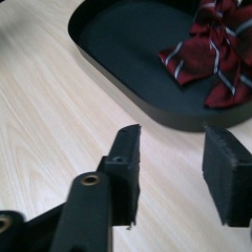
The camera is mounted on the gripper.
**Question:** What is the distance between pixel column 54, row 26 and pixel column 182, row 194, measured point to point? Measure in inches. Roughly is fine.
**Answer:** 14 in

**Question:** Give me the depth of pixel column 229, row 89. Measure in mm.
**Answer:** Looks like 201 mm.

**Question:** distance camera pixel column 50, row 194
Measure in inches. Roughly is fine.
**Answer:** Roughly 9 in.

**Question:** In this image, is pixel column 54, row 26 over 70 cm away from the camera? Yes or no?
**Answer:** no

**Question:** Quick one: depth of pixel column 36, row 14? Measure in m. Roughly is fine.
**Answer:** 0.44 m or so.

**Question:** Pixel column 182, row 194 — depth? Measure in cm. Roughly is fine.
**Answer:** 18 cm from the camera.

